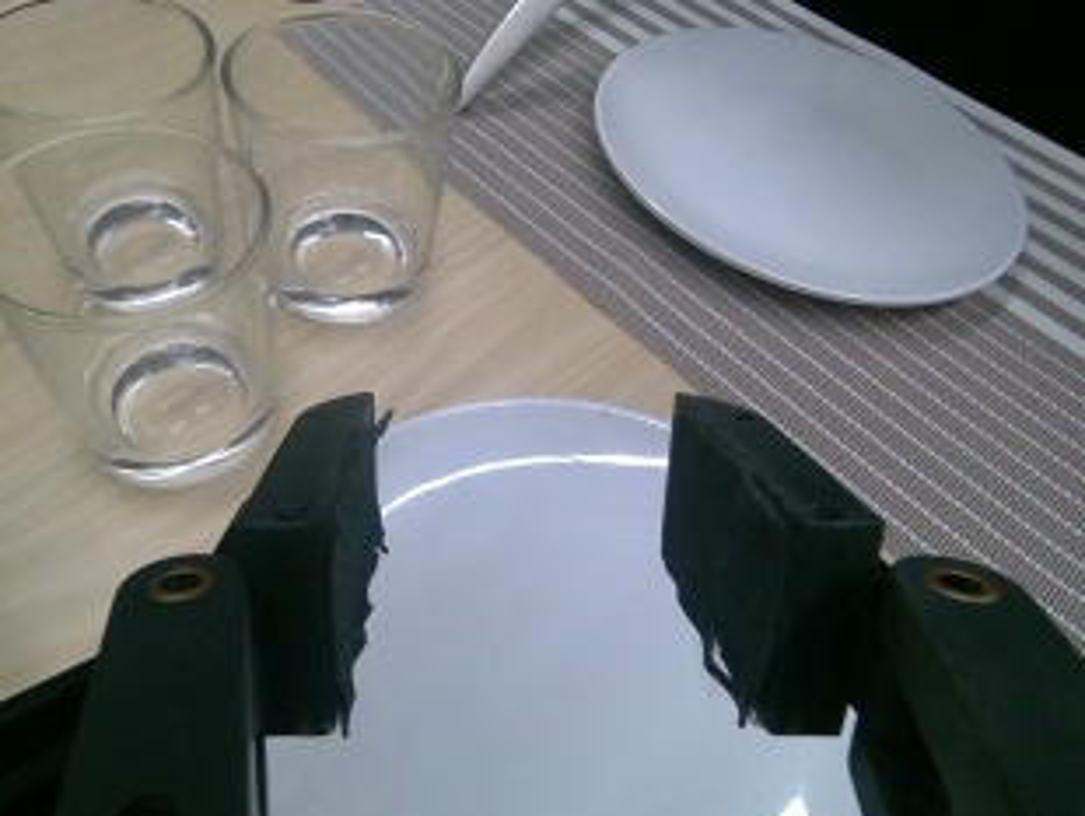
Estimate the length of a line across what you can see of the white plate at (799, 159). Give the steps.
Real span ≈ 20.0 cm
Edges: (605, 73), (1013, 259)
Span in the image = √((1013 - 605)² + (259 - 73)²) = 448 px
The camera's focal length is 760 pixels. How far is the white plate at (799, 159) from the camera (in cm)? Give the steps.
Distance from the camera = focal length · real span / span in the image = 760 · 20.0 / 448 = 33.9 cm
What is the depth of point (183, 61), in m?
0.25
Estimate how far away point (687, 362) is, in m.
0.29
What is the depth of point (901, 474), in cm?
27.2
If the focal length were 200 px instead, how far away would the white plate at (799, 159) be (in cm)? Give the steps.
Distance from the camera = focal length · real span / span in the image = 200 · 20.0 / 448 = 8.9 cm
